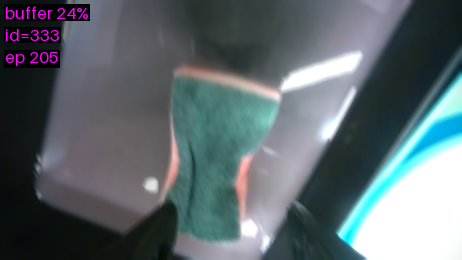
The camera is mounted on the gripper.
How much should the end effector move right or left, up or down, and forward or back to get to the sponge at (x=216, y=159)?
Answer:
0.7 cm left, 0.6 cm up and 3.1 cm forward
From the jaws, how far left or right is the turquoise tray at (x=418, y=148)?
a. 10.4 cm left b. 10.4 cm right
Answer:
b. 10.4 cm right
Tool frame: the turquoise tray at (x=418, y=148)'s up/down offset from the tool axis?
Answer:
0.7 cm up
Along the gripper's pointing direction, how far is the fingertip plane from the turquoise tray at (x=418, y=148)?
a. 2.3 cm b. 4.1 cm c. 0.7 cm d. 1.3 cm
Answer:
b. 4.1 cm
